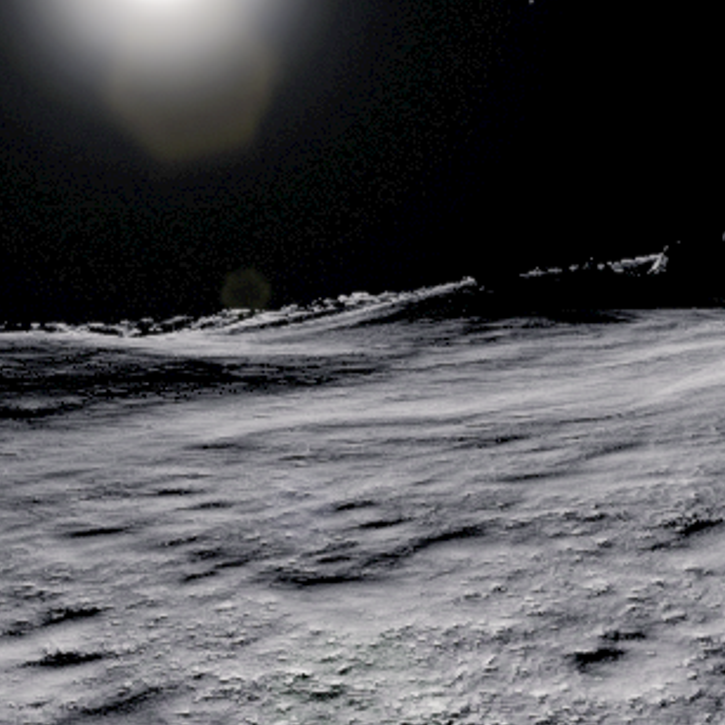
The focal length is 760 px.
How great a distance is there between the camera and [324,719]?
14.7 feet

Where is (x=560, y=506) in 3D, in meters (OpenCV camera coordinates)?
(2.11, 1.62, 8.56)

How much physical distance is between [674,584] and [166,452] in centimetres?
1058

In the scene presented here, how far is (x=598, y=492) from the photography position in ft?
29.4

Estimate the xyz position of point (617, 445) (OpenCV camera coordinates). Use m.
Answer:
(3.63, 1.26, 11.56)

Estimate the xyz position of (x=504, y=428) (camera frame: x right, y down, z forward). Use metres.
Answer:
(2.48, 1.27, 14.13)

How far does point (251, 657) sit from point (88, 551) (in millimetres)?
4185

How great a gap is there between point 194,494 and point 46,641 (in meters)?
5.14

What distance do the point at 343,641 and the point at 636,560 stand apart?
2.70 m

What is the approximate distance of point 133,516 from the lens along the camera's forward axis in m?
10.3

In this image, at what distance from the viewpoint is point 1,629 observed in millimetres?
6504

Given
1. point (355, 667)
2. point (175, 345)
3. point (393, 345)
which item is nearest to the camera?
point (355, 667)

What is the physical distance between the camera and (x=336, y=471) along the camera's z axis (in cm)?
1198

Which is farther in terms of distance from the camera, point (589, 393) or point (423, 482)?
point (589, 393)

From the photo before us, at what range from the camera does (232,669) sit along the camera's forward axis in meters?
5.29

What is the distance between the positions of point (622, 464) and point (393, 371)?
1393cm

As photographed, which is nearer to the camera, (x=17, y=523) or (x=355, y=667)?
(x=355, y=667)

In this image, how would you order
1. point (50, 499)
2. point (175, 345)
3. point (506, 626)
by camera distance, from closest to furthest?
point (506, 626), point (50, 499), point (175, 345)

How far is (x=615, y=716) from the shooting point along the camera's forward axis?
4.28 m

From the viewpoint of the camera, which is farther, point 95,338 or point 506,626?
point 95,338

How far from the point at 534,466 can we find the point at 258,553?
4.49m

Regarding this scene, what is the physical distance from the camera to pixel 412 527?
28.1 feet

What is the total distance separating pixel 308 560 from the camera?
25.7ft
